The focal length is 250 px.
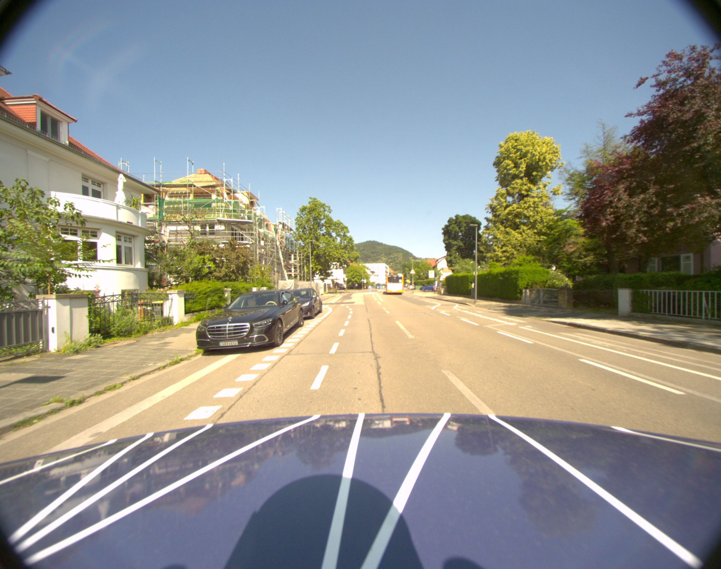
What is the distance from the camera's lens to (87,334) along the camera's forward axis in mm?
6719

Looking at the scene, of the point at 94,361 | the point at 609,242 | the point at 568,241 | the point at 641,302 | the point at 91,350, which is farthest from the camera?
the point at 568,241

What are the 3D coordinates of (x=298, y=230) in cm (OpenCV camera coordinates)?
(-1075, -967, 4285)

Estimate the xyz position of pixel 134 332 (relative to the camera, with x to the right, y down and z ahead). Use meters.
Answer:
(-7.14, 1.40, 7.94)

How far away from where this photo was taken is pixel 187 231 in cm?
2049

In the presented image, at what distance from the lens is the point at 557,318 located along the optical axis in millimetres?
11617

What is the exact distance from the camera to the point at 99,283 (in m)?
12.3

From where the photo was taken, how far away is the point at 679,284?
10636 mm

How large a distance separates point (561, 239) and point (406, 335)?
21.1 meters

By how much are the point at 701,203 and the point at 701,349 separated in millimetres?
4486

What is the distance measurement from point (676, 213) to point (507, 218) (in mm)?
23706

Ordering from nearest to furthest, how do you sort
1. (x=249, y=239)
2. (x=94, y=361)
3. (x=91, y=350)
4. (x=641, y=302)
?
(x=94, y=361) < (x=91, y=350) < (x=641, y=302) < (x=249, y=239)

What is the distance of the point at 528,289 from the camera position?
16.7 m

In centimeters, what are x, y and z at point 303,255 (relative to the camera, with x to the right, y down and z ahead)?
(-1118, -607, 4816)

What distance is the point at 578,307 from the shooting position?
44.5ft

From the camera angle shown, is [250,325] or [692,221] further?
[692,221]

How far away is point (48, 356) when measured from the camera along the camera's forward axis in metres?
5.94

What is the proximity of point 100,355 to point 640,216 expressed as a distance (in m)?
16.1

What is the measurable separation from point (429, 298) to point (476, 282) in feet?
23.7

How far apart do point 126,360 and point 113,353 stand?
42.5 inches

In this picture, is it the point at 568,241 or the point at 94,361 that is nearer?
the point at 94,361

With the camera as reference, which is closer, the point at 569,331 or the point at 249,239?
the point at 569,331

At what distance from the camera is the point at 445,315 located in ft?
43.3
